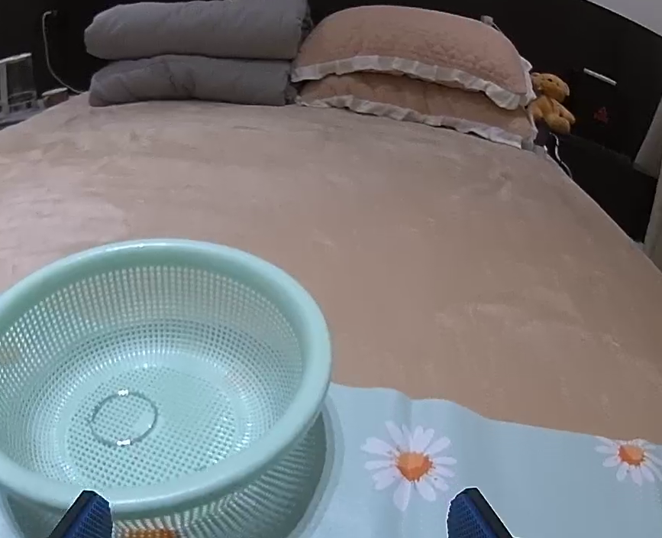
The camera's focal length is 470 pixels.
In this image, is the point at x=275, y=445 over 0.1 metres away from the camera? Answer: yes
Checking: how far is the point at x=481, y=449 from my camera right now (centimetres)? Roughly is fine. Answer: 28 centimetres
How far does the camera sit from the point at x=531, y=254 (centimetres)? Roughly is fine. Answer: 57 centimetres
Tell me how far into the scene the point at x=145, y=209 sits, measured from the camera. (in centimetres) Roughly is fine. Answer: 54 centimetres
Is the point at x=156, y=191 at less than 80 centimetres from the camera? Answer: yes
